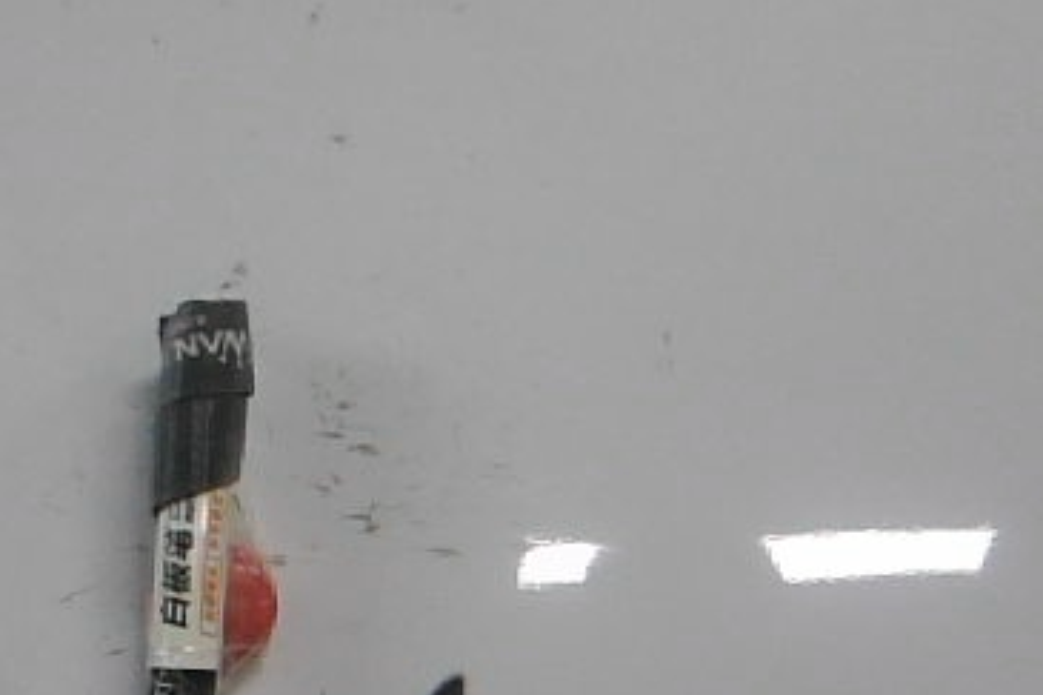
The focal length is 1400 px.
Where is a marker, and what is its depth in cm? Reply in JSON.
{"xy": [204, 410], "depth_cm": 30.0}
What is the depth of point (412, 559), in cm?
32.4
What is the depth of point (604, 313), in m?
0.327
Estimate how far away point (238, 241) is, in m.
0.331
